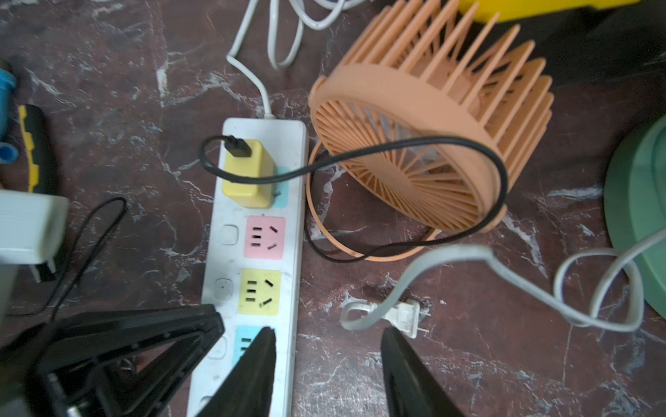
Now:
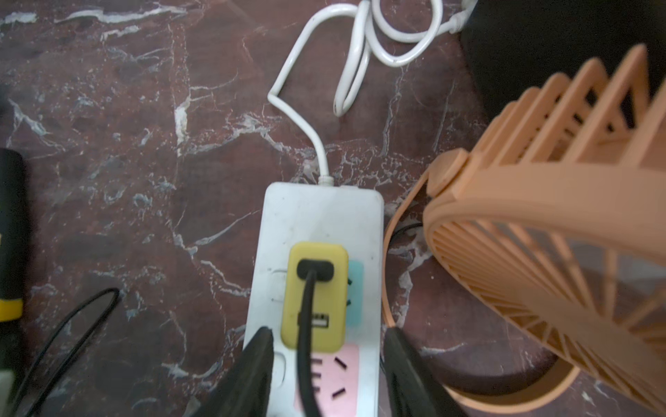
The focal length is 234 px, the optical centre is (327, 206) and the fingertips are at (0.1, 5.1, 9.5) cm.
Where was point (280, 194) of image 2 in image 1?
[233, 125]
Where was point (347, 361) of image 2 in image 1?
[277, 228]
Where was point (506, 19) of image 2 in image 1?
out of view
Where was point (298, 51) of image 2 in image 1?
[248, 21]
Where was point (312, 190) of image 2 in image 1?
[256, 122]
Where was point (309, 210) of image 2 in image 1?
[254, 135]
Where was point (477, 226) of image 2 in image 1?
[331, 107]
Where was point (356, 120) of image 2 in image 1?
[296, 74]
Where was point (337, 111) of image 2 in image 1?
[273, 65]
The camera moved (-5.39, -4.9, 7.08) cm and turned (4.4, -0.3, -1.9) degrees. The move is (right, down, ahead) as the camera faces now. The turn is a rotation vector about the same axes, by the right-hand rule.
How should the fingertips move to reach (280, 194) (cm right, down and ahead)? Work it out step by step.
In image 1: (233, 125)
Lens distortion: small, but non-square pixels can throw off triangulation
Depth ≈ 15.3 cm
Right of the camera = (x - centre x) * depth / focal length = (280 - 327) * 15.3 / 234 = -3.1 cm
Down from the camera = (y - centre y) * depth / focal length = (194 - 206) * 15.3 / 234 = -0.8 cm
Offset = (right, down, depth) - fingertips = (-3.1, -0.8, 15.3) - (0.1, 5.1, 9.5) = (-3.2, -5.9, 5.8) cm
Would the fingertips close on that exact spot? no
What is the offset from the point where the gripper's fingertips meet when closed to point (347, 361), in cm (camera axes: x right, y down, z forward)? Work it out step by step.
In image 1: (277, 228)
Lens distortion: small
Without the rotation = (277, 228) rotated by (-4.4, 0.3, 1.9) degrees = (277, 245)
Disparity in y = 245 - 361 = -116 px
Pixels from centre = 245 - 206 = 39 px
Depth = (focal length * move down - pixels from centre * move ahead) / disparity = (234 * (-4.9) - 39 * 7.08) / (-116) = (-1146.6 - 276.12) / (-116) = -1422.72 / (-116) = 12.3 cm
Right of the camera ≈ 1.0 cm
Down from the camera ≈ 7.6 cm
Offset = (right, down, depth) - fingertips = (1.0, 7.6, 12.3) - (0.1, 5.1, 9.5) = (0.9, 2.5, 2.8) cm
Would the fingertips close on that exact spot? no
